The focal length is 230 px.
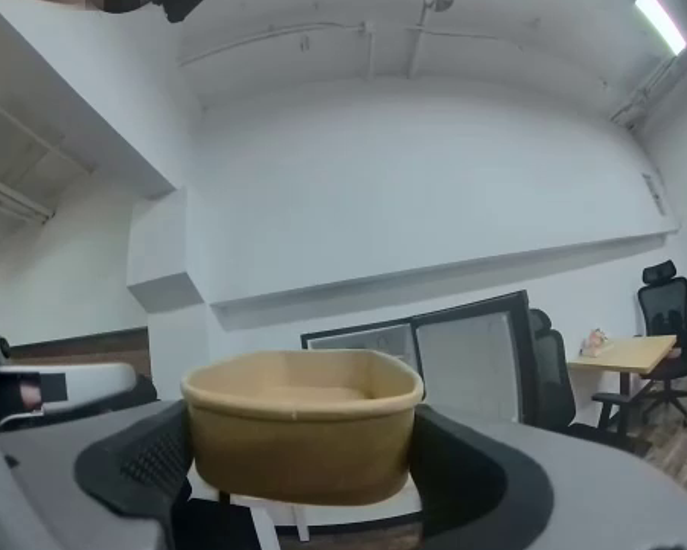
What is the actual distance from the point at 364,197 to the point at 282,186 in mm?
467

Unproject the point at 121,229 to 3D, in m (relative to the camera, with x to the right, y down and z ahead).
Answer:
(-1.530, -0.373, 1.165)

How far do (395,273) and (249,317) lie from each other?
83.6cm

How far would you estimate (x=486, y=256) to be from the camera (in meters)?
1.20

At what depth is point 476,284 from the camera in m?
1.33

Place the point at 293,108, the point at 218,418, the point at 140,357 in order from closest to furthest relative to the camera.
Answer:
the point at 218,418
the point at 140,357
the point at 293,108

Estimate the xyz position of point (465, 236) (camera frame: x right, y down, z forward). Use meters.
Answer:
(0.665, -0.213, 1.219)

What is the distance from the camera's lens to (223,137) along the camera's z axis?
137.0 cm

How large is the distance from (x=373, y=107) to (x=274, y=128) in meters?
0.70

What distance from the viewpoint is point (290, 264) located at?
1.14 m

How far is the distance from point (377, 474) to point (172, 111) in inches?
70.35

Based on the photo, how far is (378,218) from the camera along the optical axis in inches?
48.16

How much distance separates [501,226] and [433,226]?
1.472 feet

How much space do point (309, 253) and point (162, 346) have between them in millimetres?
949

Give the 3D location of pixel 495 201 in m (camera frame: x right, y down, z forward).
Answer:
(0.929, -0.452, 1.296)

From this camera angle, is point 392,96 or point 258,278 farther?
point 392,96

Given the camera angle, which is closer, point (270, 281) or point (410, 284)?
point (270, 281)

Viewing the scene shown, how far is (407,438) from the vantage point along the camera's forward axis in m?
0.07

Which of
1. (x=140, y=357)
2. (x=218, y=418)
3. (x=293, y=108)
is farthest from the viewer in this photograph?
(x=293, y=108)

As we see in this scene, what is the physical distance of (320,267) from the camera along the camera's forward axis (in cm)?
114.0

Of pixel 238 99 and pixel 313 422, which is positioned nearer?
pixel 313 422

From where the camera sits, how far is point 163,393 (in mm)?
887

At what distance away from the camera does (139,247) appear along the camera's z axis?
946mm
